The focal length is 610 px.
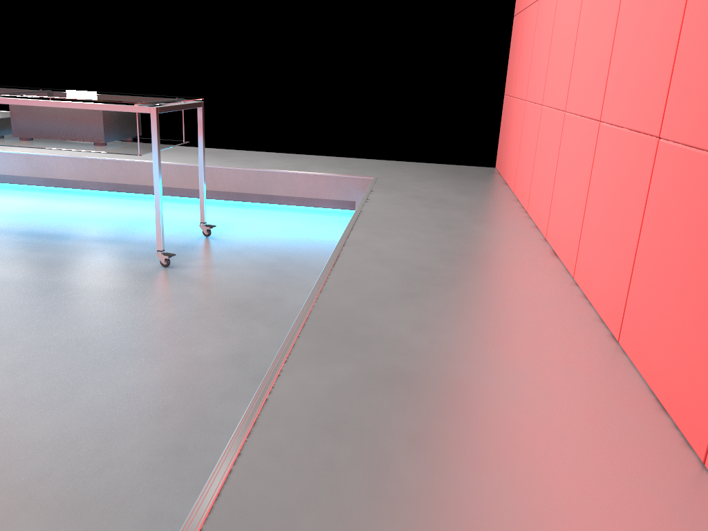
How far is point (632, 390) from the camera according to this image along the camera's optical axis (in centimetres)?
128

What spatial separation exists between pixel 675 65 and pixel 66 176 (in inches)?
143

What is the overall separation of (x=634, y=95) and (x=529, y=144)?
1484mm

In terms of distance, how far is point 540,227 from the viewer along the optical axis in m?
2.59

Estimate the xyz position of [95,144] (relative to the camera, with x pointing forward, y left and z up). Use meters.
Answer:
(2.71, 1.14, 0.53)

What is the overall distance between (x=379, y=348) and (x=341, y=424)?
33 centimetres

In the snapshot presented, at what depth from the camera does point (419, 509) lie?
90 cm

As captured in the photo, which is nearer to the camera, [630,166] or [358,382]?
[358,382]

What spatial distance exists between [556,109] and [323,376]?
1.73m

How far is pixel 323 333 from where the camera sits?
1.48 meters

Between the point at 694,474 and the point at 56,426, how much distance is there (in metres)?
1.37

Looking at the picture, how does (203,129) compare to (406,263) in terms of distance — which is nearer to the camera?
(406,263)

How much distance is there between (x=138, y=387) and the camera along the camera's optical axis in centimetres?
168

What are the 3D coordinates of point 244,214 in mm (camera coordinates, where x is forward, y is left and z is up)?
(3673, 657, 304)

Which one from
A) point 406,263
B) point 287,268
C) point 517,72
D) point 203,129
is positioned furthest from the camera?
point 517,72

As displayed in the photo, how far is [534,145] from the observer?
114 inches

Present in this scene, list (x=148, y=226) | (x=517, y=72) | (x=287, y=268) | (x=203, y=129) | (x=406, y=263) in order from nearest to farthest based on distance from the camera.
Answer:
(x=406, y=263) → (x=287, y=268) → (x=203, y=129) → (x=148, y=226) → (x=517, y=72)

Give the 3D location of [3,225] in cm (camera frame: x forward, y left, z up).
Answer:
(316, 181, 21)

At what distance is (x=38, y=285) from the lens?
238 centimetres

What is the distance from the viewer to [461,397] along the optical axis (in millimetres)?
1220

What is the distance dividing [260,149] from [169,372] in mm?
2982

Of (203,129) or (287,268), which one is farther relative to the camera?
(203,129)

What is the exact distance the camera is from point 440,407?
118 cm
